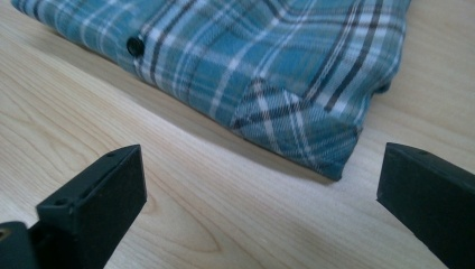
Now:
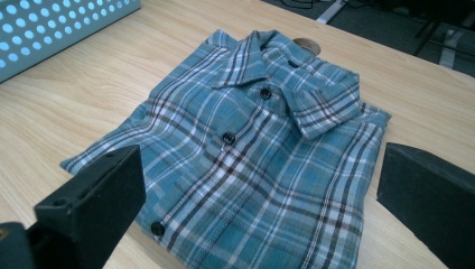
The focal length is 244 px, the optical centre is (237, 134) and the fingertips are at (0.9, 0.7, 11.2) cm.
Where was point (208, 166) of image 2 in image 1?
out of view
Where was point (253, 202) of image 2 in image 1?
[258, 13]
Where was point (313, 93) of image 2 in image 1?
out of view
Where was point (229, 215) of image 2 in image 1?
[226, 22]
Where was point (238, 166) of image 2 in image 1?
out of view
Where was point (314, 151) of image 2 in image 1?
out of view
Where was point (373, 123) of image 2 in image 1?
out of view
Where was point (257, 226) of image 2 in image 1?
[263, 37]
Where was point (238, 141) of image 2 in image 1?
out of view
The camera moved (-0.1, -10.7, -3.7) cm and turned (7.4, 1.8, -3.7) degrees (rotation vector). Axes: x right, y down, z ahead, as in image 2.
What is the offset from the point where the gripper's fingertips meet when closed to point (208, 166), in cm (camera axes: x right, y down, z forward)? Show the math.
In image 1: out of view, so can't triangulate
Depth by eye ~ 20.2 cm
Right of the camera = (x - centre x) * depth / focal length = (208 - 237) * 20.2 / 244 = -2.4 cm
Down from the camera = (y - centre y) * depth / focal length = (166 - 134) * 20.2 / 244 = 2.6 cm
Offset = (right, down, depth) - fingertips = (-2.4, 2.6, 20.2) - (0.9, 0.7, 11.2) = (-3.3, 1.9, 9.0) cm
Between the fingers? no
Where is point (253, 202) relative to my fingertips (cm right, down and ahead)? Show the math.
In image 1: (258, 13)
Lens distortion: small
With the camera's turn undone = (258, 13) rotated by (-7.4, -1.8, 3.7) degrees = (256, 52)
Shift in y = 52 - 202 = -150 px
Pixels from centre = 52 - 134 = -82 px
Depth = (focal length * move down - pixels from centre * move ahead) / shift = (244 * (-10.7) - (-82) * (-3.7)) / (-150) = (-2610.8 - 303.4) / (-150) = -2914.2 / (-150) = 19.4 cm
Right of the camera = (x - centre x) * depth / focal length = (253 - 237) * 19.4 / 244 = 1.3 cm
Down from the camera = (y - centre y) * depth / focal length = (202 - 134) * 19.4 / 244 = 5.4 cm
Offset = (right, down, depth) - fingertips = (1.3, 5.4, 19.4) - (0.9, 0.7, 11.2) = (0.4, 4.7, 8.2) cm
Between the fingers? no
